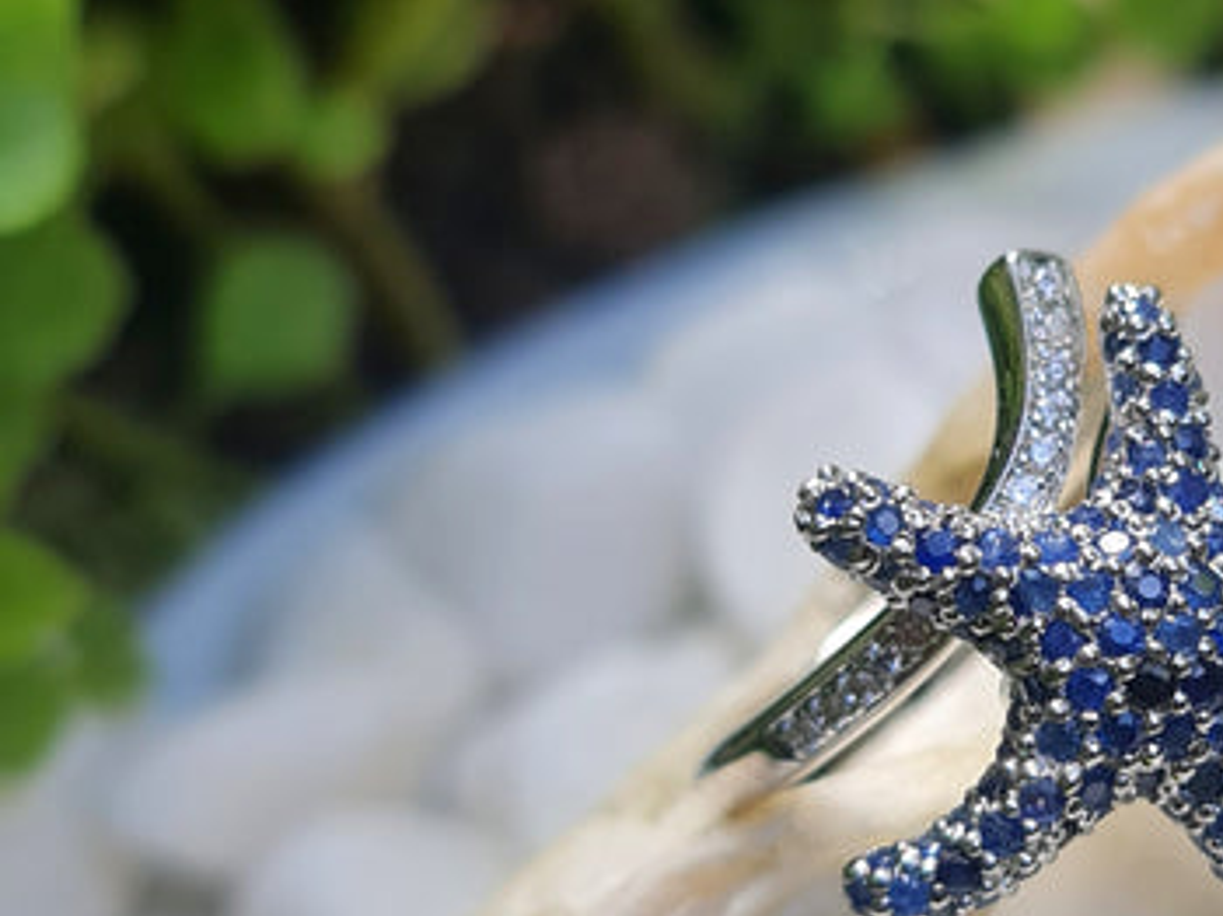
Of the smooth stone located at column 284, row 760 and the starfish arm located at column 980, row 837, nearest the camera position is the starfish arm.
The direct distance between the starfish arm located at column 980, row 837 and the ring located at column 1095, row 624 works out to 0.008m.
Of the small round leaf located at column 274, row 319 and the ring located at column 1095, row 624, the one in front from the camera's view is the ring.
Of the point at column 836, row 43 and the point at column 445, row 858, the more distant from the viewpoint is the point at column 836, row 43.
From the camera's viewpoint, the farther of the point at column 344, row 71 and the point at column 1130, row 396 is the point at column 344, row 71.
